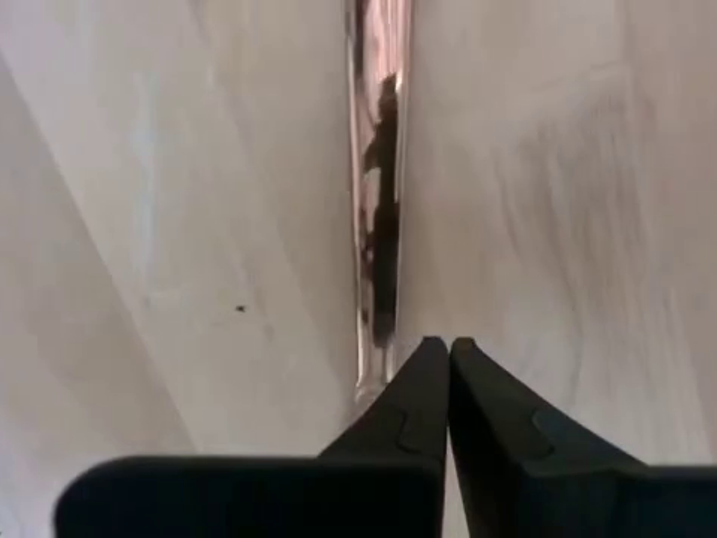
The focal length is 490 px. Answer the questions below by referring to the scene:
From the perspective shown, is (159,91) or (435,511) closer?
(435,511)

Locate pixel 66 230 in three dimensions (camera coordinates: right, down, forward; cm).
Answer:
(-7.6, -1.0, 13.3)

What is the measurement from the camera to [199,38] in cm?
11.8

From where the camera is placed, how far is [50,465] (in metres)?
0.151

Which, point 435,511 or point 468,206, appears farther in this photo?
point 468,206

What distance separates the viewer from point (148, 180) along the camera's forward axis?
127mm

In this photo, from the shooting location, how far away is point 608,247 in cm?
12.0

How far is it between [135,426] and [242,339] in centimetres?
4.3

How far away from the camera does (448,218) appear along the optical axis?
122 millimetres

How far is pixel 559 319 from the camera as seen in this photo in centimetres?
12.6

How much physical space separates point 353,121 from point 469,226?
0.128 ft

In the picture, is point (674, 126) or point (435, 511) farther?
point (674, 126)

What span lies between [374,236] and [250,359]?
0.049 meters

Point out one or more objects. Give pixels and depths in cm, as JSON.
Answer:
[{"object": "slim rose-gold handle", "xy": [374, 180], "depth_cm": 12.0}]

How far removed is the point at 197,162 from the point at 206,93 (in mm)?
17

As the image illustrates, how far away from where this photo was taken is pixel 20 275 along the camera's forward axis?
0.449 feet

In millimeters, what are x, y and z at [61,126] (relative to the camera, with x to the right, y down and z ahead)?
(-73, -35, 126)

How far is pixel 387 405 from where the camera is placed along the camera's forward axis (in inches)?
2.78
